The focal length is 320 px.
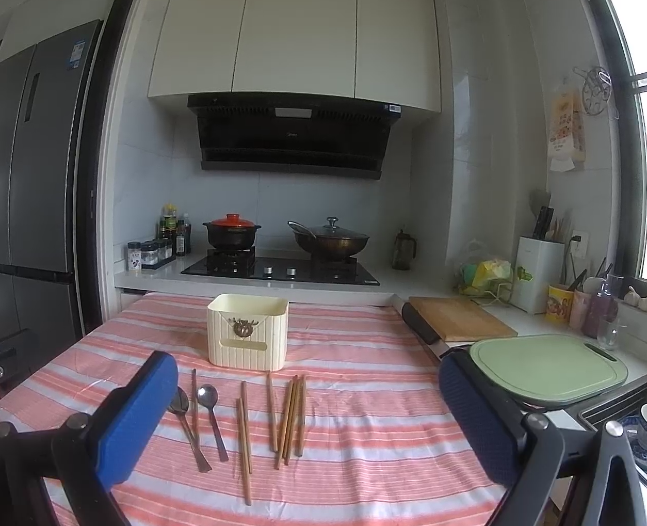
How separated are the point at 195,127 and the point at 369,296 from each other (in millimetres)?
1236

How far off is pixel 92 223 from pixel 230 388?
81.9 cm

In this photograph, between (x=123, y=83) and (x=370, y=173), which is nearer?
(x=123, y=83)

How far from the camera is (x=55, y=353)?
3.186 feet

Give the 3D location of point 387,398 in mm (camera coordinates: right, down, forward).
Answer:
(123, 255, 553)

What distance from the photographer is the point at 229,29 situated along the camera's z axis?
3.442 feet

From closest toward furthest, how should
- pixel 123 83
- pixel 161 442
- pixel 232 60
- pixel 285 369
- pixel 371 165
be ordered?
pixel 161 442
pixel 285 369
pixel 123 83
pixel 232 60
pixel 371 165

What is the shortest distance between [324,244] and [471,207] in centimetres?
60.9

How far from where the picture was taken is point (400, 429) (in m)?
0.461

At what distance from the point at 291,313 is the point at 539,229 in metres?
0.886

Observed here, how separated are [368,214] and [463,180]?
23.25 inches

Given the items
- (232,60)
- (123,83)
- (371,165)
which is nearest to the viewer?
(123,83)

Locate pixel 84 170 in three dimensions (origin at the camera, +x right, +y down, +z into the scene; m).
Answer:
(-0.839, -0.327, 0.853)

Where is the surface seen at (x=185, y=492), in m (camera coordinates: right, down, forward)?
(-0.163, 0.282, 0.285)

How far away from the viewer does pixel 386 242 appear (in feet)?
5.436

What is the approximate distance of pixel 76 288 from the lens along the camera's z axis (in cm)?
93.2

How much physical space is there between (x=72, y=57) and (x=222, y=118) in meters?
0.773

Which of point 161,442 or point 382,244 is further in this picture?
point 382,244

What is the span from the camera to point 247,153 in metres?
1.414

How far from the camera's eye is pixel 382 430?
0.459 meters

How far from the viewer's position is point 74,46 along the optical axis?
2.484 ft

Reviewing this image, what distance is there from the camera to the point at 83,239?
0.900 m

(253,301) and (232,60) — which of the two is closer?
(253,301)
